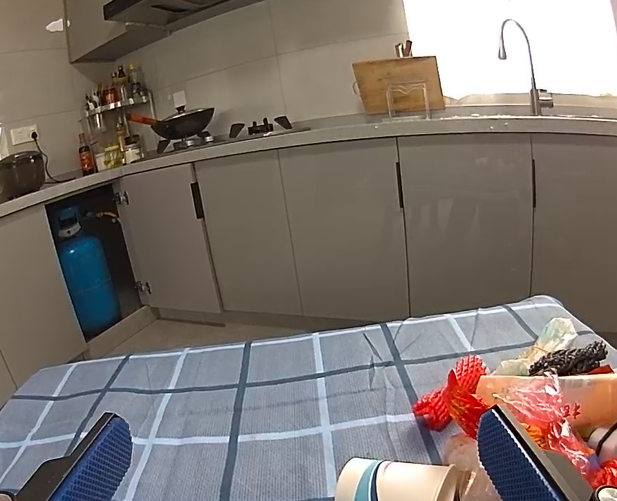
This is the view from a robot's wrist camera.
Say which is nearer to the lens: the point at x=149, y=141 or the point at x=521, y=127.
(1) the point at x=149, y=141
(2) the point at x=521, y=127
2
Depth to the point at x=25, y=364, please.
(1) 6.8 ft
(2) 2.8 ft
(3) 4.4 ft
3
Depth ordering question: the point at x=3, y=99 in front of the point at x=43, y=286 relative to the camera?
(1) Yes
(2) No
2
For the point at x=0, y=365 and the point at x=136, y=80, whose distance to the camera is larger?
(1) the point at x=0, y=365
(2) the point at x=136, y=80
2
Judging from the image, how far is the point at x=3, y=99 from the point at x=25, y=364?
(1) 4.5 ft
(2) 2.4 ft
1
